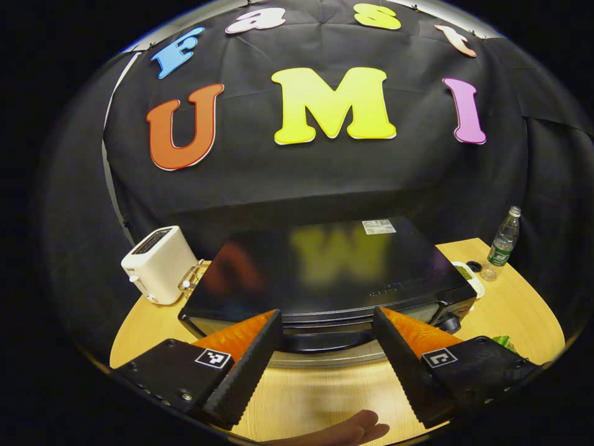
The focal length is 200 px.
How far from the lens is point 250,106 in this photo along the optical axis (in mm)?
464

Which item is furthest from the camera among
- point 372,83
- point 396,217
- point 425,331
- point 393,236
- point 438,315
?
point 372,83

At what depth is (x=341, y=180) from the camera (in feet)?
1.748

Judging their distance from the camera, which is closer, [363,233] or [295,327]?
[295,327]

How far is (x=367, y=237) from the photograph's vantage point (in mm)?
261

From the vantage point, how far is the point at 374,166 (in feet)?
1.685

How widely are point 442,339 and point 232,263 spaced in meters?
0.240

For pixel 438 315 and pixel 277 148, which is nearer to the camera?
pixel 438 315

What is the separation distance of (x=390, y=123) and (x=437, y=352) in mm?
611

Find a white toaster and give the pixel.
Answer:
(158, 264)

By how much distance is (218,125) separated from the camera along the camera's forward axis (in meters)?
0.484

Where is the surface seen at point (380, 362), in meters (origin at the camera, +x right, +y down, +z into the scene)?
(0.115, 0.245, 0.209)

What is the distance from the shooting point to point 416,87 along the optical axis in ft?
1.309

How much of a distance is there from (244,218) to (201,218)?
0.152 meters

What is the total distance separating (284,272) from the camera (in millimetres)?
215

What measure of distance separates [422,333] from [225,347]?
11.4 cm

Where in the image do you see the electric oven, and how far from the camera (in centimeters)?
[327,272], 20.4 centimeters

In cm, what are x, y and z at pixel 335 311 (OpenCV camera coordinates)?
(3.0, 8.6, 15.0)

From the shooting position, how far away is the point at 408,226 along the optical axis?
0.276 meters
